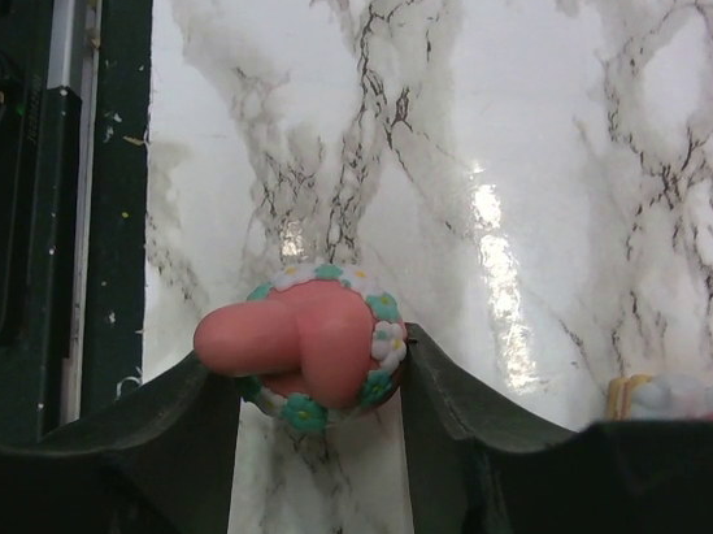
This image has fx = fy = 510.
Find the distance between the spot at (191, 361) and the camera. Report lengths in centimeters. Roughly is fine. Somewhere near 11 cm.
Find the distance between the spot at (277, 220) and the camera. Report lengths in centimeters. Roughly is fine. Somewhere near 18 cm.
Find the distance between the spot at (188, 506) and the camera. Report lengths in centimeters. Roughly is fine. Somewhere near 9 cm.
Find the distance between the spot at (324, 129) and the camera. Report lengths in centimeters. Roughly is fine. Somewhere near 19 cm.
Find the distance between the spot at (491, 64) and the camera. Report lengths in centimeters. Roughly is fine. Somewhere near 19 cm.
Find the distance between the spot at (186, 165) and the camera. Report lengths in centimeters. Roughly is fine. Somewhere near 20 cm.
